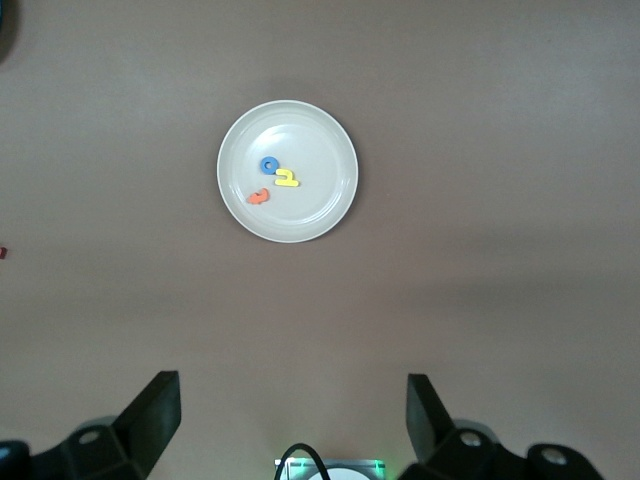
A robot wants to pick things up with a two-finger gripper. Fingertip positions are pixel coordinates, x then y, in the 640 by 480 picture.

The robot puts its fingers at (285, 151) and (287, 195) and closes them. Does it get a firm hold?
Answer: Yes

